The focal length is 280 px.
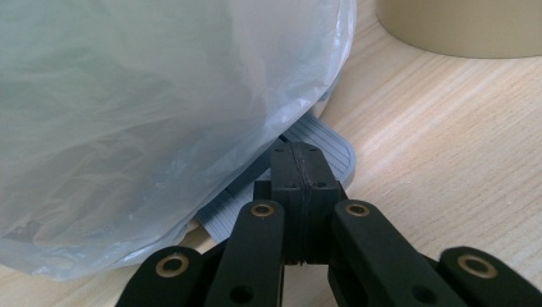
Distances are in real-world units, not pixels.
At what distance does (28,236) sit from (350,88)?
0.149 m

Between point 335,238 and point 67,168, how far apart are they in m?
0.066

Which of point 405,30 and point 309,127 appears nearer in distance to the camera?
point 309,127

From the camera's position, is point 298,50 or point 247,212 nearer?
point 247,212

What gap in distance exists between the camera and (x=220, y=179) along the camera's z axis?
0.099 metres

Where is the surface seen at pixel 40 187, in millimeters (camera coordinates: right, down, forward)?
(-53, 8, 63)

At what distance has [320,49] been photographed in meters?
0.094

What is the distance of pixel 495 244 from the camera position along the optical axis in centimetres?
9.2

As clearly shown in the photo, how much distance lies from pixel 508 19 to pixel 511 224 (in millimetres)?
86

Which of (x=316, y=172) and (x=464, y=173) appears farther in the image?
(x=464, y=173)

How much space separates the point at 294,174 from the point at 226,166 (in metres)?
0.027

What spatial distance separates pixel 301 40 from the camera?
3.44 inches

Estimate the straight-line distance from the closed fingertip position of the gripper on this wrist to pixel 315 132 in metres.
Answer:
0.023

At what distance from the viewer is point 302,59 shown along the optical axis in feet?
0.302

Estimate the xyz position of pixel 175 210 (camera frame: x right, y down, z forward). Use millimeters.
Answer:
(-33, 19, 95)

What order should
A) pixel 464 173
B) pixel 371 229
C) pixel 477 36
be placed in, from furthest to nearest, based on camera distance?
pixel 477 36 → pixel 464 173 → pixel 371 229

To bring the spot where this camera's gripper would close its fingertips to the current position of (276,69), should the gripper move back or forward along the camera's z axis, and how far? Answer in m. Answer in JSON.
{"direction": "back", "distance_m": 0.025}

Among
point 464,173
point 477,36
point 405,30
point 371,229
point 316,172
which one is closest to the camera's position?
point 371,229

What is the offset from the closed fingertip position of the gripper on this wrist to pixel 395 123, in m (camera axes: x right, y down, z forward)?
(0.050, -0.022, 0.019)

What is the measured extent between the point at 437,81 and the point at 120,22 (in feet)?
0.477

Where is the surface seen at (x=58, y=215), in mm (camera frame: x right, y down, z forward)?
(-58, 17, 75)

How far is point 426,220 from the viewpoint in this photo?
104mm

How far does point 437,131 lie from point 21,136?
0.139 m

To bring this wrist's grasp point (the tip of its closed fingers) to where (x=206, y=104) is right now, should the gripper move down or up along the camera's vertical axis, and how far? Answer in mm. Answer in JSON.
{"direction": "up", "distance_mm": 19}

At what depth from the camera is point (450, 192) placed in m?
0.106

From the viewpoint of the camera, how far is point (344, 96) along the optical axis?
153mm

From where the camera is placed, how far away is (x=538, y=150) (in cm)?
10.4
